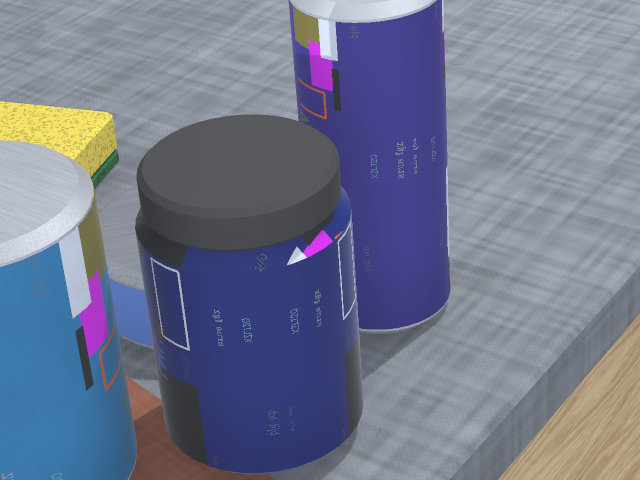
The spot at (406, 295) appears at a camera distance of 558 millimetres.
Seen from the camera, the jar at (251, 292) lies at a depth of 459 millimetres.
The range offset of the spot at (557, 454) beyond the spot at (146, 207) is 1304 millimetres.
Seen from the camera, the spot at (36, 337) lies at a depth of 445 millimetres.
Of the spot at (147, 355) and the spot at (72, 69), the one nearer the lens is the spot at (147, 355).
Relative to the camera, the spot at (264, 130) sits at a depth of 489 millimetres.
